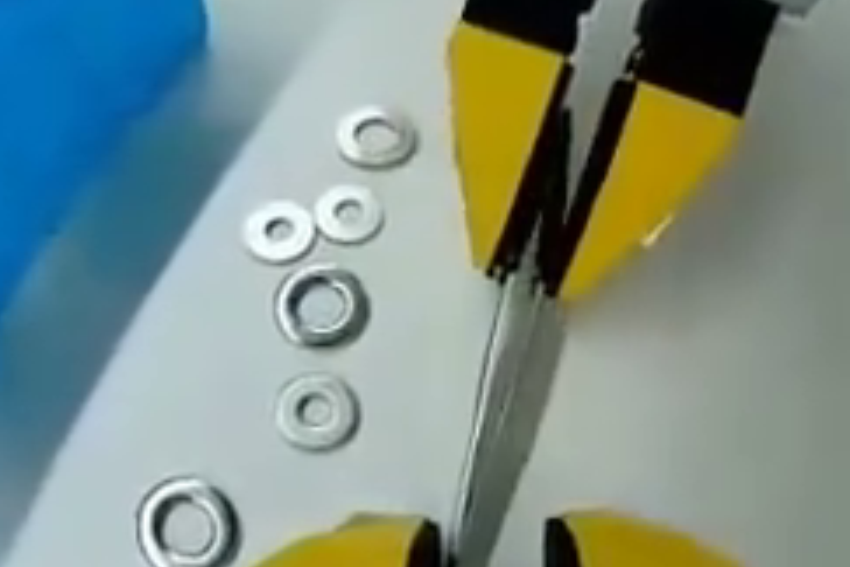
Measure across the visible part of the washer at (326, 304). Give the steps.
Real span ≈ 2.0 cm
Opposite edges: (274, 317), (366, 295)
Apparent span = √((366 − 274)² + (317 − 295)²) = 95 px
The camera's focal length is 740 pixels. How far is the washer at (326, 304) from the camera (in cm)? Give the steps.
Depth = focal length × real span / apparent span = 740 × 2.0 / 95 = 15.6 cm
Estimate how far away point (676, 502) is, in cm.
13.3
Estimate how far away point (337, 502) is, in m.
0.126
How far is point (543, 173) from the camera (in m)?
0.146
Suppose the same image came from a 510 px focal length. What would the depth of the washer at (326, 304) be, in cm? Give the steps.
Depth = focal length × real span / apparent span = 510 × 2.0 / 95 = 10.7 cm
